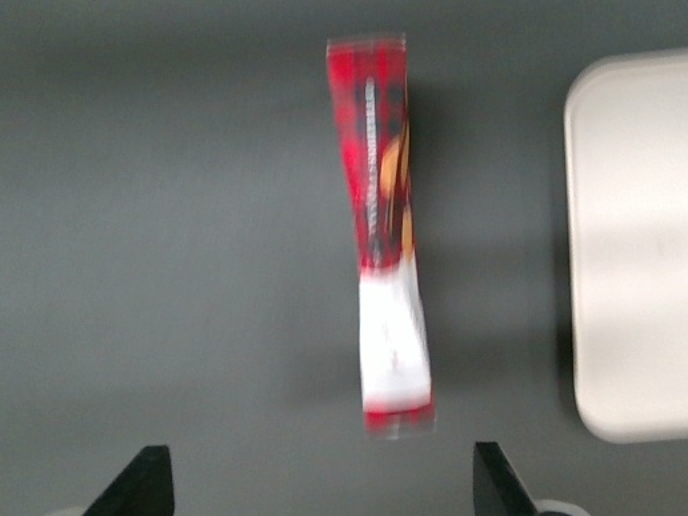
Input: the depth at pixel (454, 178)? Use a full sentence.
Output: From the viewpoint of this photo, pixel (454, 178) is 36.2 centimetres away.
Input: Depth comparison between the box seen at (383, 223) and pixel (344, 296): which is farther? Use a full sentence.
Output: Of the box seen at (383, 223) and pixel (344, 296), the camera is farther from pixel (344, 296).
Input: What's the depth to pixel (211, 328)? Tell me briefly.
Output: The camera's distance to pixel (211, 328) comes out to 38.3 centimetres.
